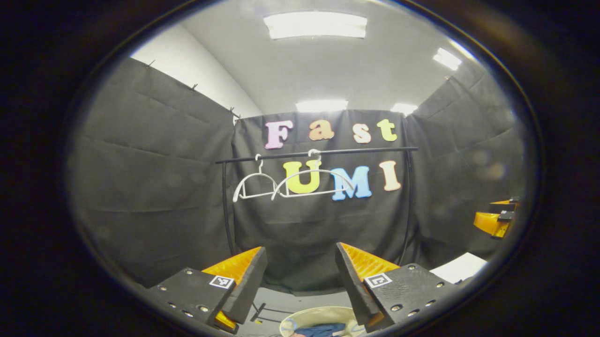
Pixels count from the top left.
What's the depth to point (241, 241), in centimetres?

The depth is 105.0 cm.

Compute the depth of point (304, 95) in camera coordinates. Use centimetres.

Somewhere near 269.2 cm.

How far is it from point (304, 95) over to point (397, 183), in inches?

It comes to 101.3 in.

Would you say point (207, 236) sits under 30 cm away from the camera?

No

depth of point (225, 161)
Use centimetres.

Depth: 66.7 cm.

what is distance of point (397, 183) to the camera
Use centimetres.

105.8 cm.

